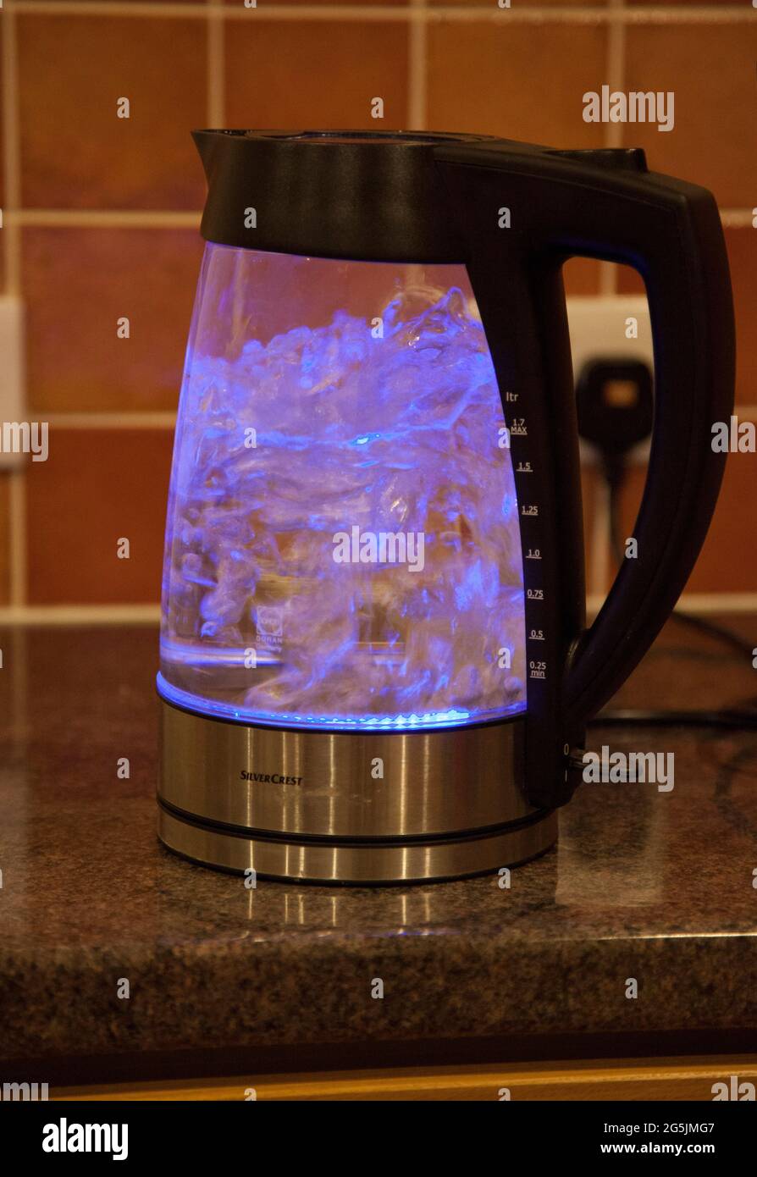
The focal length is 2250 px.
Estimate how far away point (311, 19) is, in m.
1.177
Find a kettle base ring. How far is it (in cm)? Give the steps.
Location: (345, 802)
Edges: (158, 791), (554, 812)
Apparent size = √((554 - 158)² + (812 - 791)²) = 397 px
True size ≈ 14.1 cm
Depth = focal length · true size / apparent size = 2250 · 14.1 / 397 = 79.9 cm
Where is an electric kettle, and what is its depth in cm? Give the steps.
Location: (411, 495)
Edges: (328, 878), (488, 136)
Apparent size = √((488 - 328)² + (878 - 136)²) = 759 px
True size ≈ 26.5 cm
Depth = focal length · true size / apparent size = 2250 · 26.5 / 759 = 78.6 cm
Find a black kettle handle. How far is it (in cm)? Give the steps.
Location: (679, 344)
Edges: (566, 796), (585, 151)
Apparent size = √((585 - 566)² + (796 - 151)²) = 645 px
True size ≈ 21.4 cm
Depth = focal length · true size / apparent size = 2250 · 21.4 / 645 = 74.7 cm
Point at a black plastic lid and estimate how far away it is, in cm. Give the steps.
Location: (331, 192)
Edges: (208, 183), (446, 206)
Apparent size = √((446 - 208)² + (206 - 183)²) = 239 px
True size ≈ 8.1 cm
Depth = focal length · true size / apparent size = 2250 · 8.1 / 239 = 76.3 cm
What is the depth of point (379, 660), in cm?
78.6
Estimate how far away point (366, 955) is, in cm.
76.5
